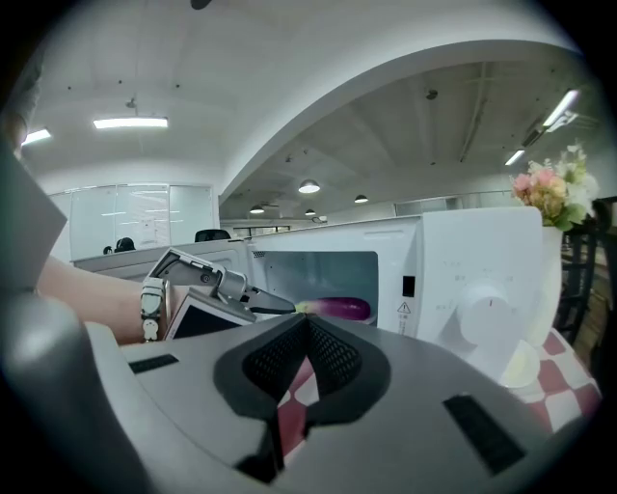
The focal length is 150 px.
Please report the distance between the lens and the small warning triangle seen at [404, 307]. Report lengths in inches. 5.1 inches.
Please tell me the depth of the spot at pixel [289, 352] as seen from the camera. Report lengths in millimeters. 82 millimeters.
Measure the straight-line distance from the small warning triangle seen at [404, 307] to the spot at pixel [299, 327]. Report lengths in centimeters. 11.3 centimeters.
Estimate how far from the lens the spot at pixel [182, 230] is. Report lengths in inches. 96.6 inches.
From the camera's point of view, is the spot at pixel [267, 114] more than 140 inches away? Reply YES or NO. NO.
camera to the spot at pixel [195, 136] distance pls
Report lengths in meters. 2.124 meters.
